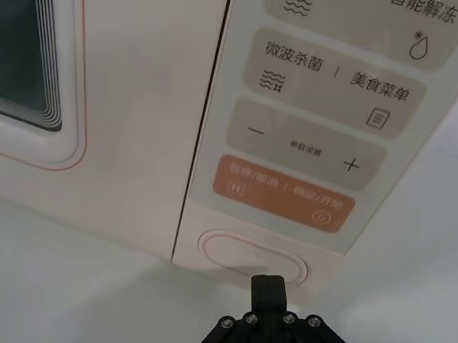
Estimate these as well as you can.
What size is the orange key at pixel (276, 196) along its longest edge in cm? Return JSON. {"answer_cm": 5.9}
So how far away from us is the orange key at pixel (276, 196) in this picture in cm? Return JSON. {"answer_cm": 15.0}
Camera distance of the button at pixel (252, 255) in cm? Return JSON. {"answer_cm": 17.6}
